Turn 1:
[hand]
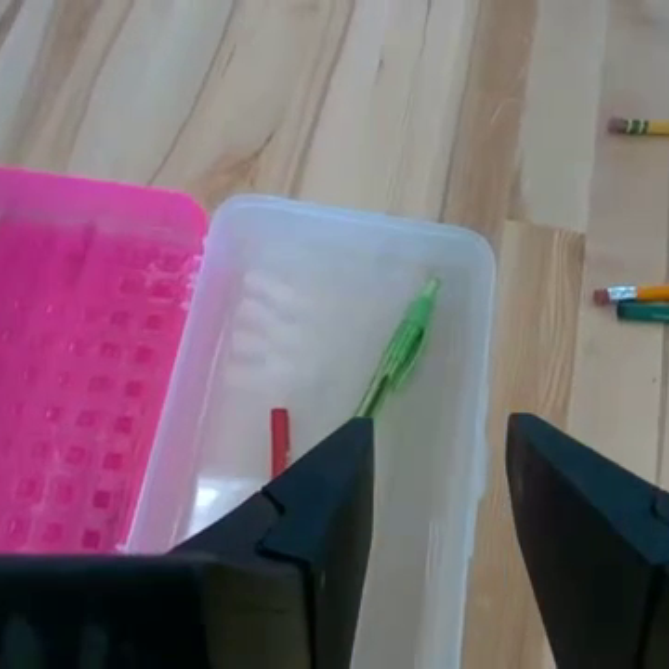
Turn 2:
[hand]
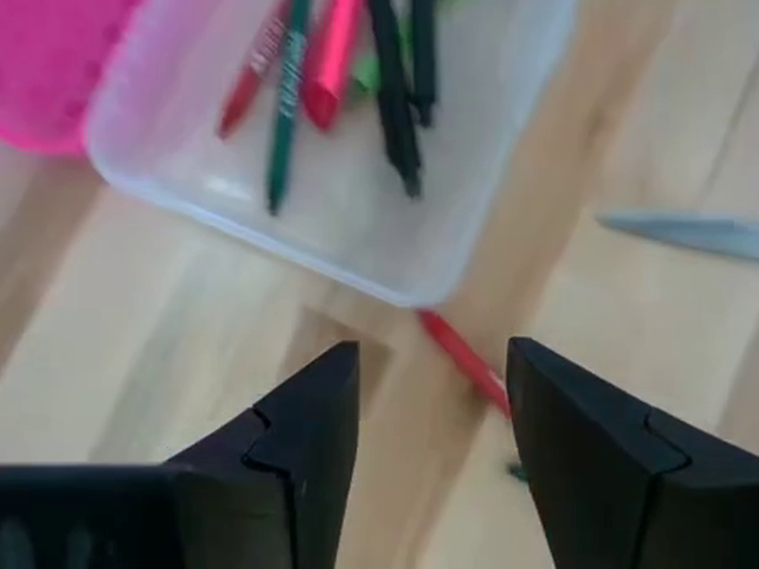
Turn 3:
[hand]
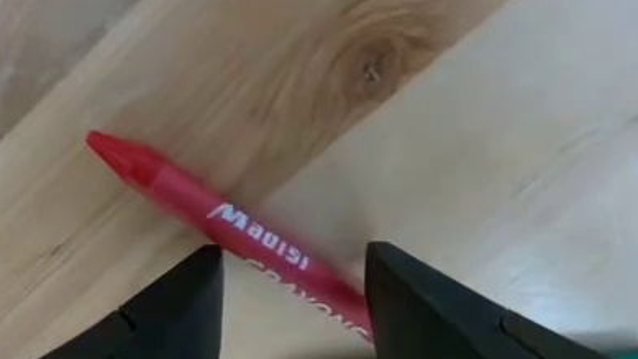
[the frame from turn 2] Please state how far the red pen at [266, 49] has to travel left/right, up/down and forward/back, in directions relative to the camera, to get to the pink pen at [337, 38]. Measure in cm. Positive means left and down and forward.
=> [-2.8, -0.3, -0.3]
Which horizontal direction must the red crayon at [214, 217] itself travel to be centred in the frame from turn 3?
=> right
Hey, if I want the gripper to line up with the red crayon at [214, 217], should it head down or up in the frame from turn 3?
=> up
